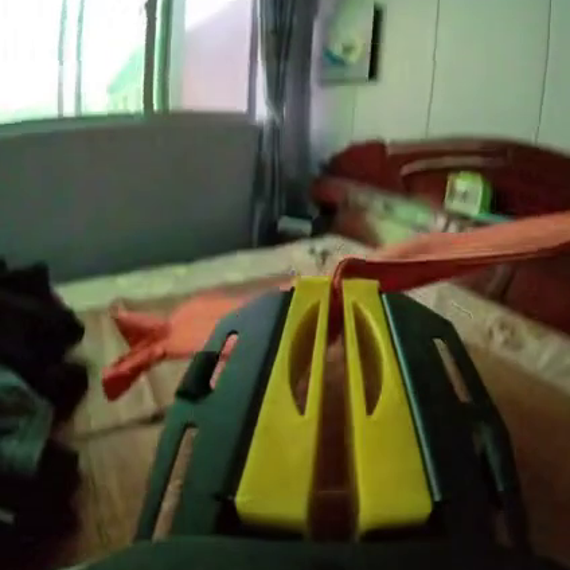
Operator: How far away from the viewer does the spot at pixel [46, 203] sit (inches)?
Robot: Roughly 80.6 in.
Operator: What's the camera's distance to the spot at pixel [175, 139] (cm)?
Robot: 231.3 cm, roughly.
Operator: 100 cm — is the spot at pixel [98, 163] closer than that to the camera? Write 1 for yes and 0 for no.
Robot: 0
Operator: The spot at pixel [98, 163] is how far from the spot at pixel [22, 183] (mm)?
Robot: Roughly 485 mm.
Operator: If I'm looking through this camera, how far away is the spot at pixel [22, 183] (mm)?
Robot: It's 1923 mm away.
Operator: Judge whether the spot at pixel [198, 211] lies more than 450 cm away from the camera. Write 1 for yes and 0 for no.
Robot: 0
